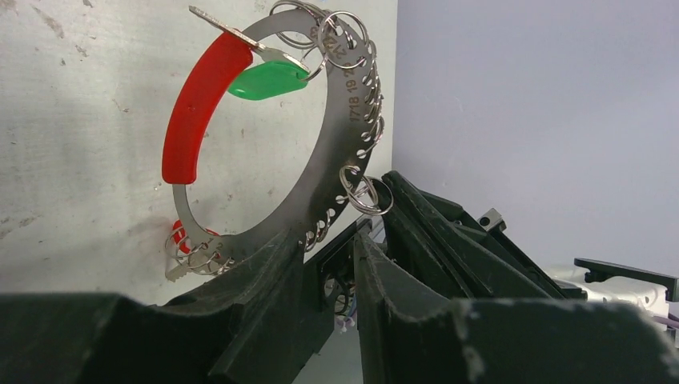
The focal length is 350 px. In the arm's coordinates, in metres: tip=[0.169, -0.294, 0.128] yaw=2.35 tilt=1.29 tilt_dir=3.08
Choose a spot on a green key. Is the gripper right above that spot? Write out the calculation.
Green key: pixel (272, 79)
Going straight down, the gripper lands at: (130, 210)
Gap right in the image ~ 0.010 m
Gap up in the image ~ 0.067 m
Image right, in the arm's axes = (cos(yaw), sin(yaw)) = (cos(2.35), sin(2.35)) = (-0.703, 0.711)
Image up, in the arm's axes = (-sin(yaw), cos(yaw)) = (-0.711, -0.703)
Move = gap right * image right + gap up * image up = 0.010 * (-0.703, 0.711) + 0.067 * (-0.711, -0.703) = (-0.055, -0.040) m
Goal = tip + move = (0.169, -0.294) + (-0.055, -0.040) = (0.114, -0.334) m
Length of the move = sqrt((-0.055)**2 + (-0.040)**2) = 0.068 m
Lined up (within 0.02 m)? 0.068 >= 0.02, so no
